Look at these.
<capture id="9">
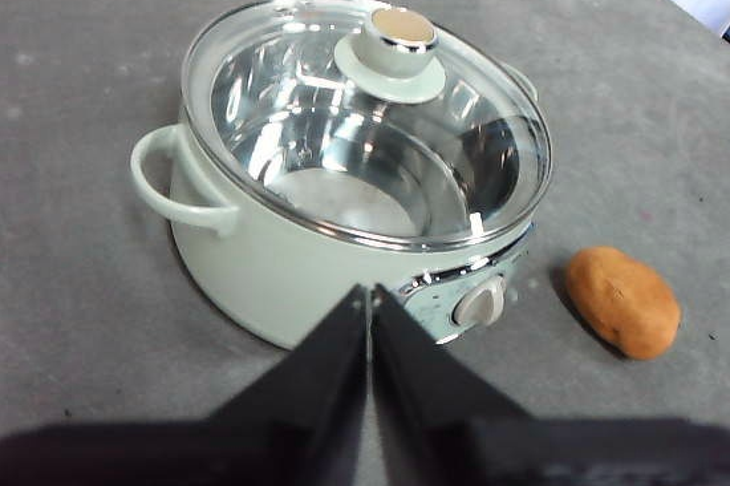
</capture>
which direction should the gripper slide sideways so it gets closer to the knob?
Right
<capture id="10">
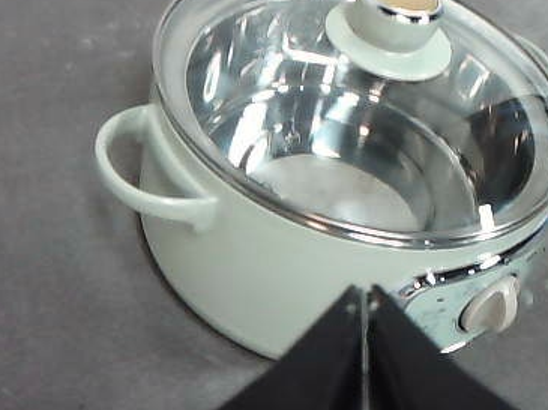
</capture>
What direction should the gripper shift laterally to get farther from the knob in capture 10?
Left
